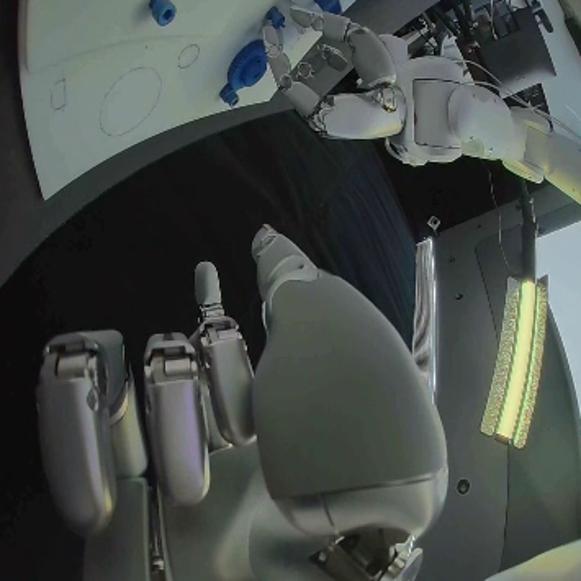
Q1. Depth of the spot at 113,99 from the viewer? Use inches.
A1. It's 4.6 inches away.

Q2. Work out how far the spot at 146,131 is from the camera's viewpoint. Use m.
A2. Estimated at 0.186 metres.

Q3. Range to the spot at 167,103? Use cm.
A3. The depth is 18.0 centimetres.

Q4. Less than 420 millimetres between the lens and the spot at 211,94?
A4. yes

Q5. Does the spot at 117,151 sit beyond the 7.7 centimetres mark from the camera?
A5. yes

